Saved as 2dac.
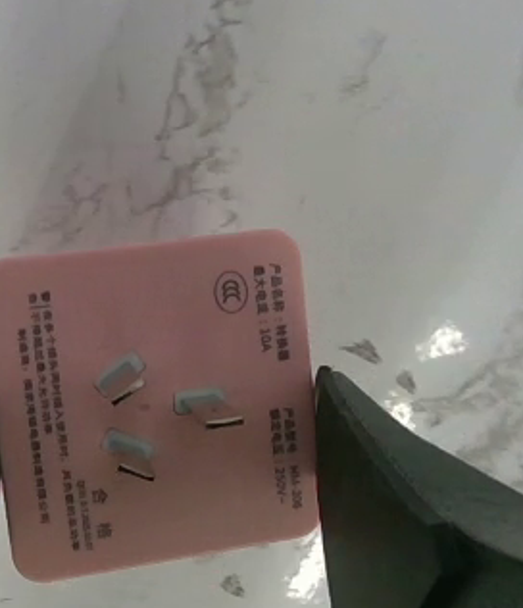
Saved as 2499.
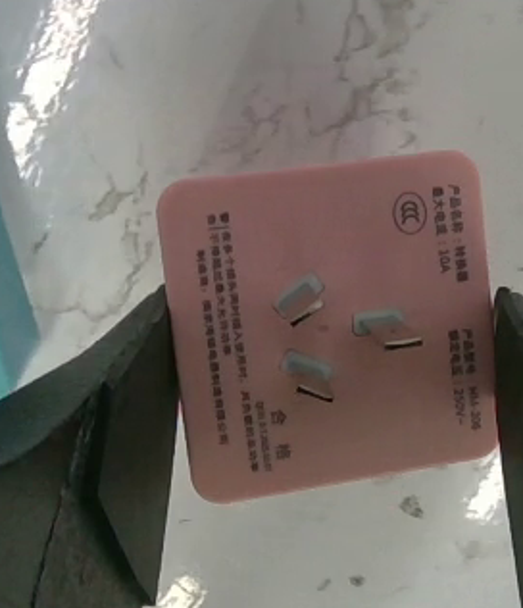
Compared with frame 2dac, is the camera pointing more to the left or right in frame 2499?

left

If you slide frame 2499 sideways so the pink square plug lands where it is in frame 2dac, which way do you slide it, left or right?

left

